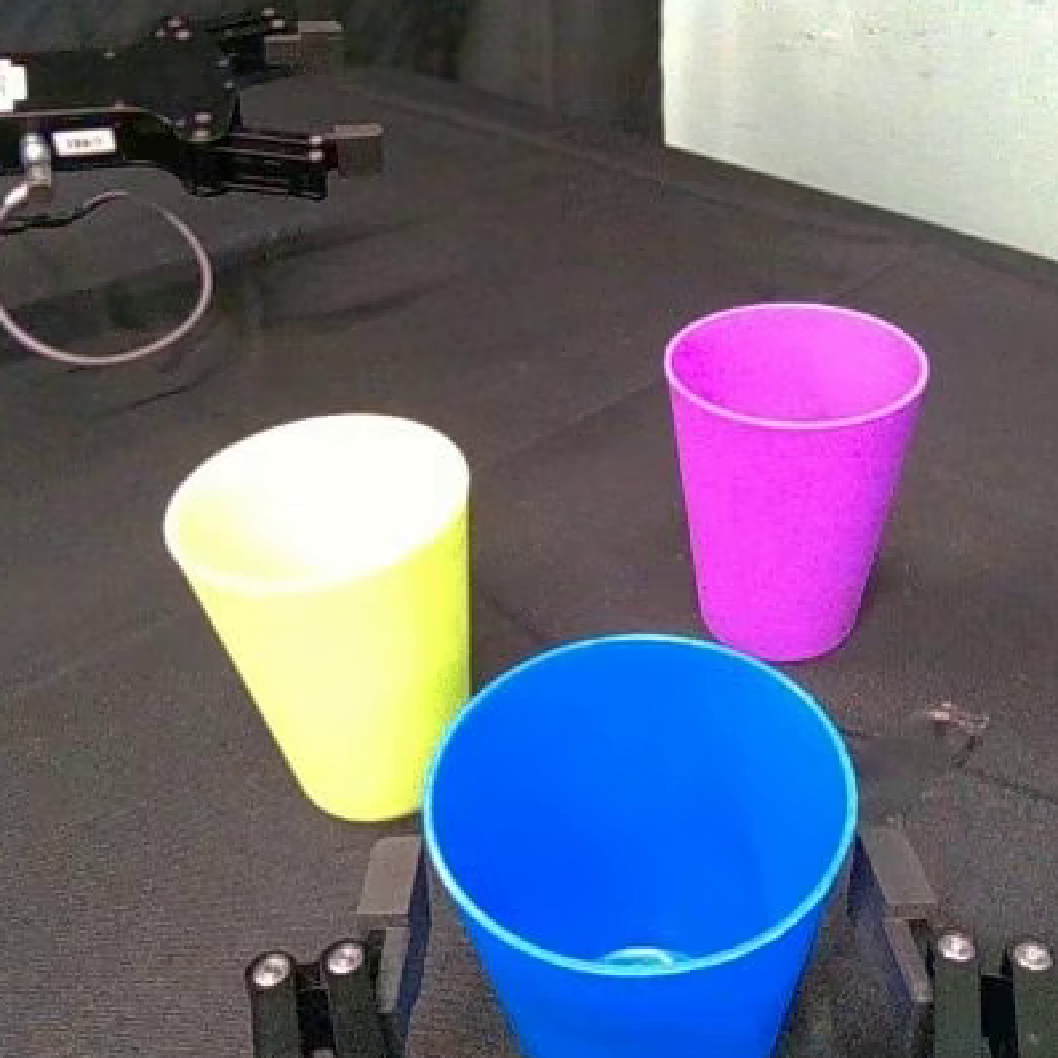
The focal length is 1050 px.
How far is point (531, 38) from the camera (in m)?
0.925
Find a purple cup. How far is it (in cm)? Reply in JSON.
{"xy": [795, 473], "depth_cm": 24.0}
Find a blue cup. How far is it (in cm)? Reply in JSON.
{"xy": [640, 774], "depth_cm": 18.6}
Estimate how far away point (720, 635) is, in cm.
29.4
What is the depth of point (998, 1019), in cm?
14.6
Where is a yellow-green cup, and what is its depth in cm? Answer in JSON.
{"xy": [329, 608], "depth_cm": 20.0}
